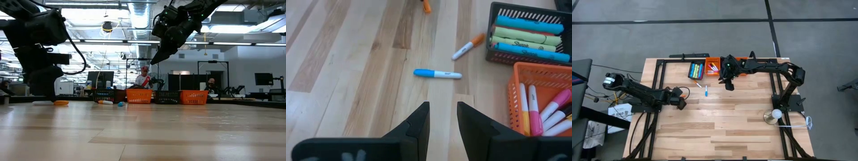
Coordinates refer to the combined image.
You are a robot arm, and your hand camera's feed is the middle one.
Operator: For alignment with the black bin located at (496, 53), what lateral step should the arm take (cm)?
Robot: 10.3 centimeters to the right, roughly.
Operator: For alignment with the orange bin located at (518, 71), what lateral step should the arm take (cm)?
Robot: 13.0 centimeters to the right, roughly.
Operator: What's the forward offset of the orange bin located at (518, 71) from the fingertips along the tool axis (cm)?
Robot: Close to 12.4 centimeters.
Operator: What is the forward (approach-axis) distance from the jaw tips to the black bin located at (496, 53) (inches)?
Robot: The black bin located at (496, 53) is 6.0 inches ahead.
